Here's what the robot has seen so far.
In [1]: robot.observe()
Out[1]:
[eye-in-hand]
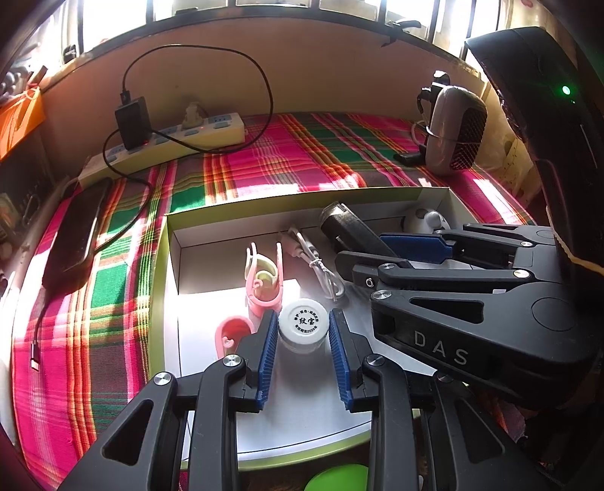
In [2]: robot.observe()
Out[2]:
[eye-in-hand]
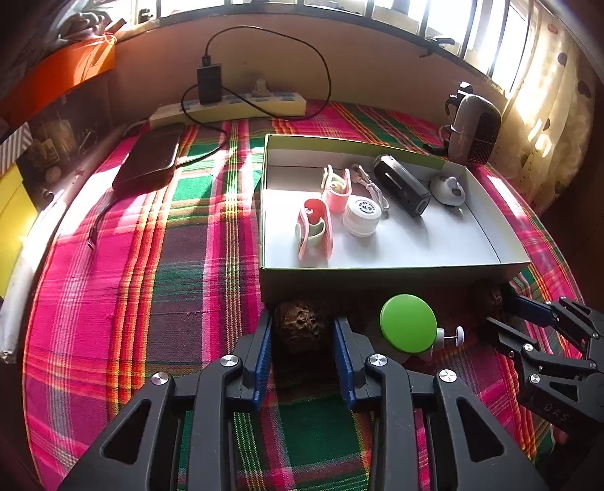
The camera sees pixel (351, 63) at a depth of 351 millimeters.
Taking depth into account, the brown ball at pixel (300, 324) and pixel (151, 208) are 165 millimeters apart.
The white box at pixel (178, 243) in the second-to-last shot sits 153 millimeters from the camera.
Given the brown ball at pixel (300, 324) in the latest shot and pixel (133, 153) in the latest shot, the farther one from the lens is pixel (133, 153) in the latest shot.
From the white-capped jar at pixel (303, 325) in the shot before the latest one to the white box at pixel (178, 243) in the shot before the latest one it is 109 millimeters.
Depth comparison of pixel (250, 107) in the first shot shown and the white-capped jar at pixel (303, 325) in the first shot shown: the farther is pixel (250, 107) in the first shot shown.
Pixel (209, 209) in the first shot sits 143 millimeters from the camera.
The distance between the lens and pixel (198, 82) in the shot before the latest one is 276 millimeters.
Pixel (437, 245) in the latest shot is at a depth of 181 millimeters.
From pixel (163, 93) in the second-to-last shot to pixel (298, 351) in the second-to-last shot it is 421 millimeters.
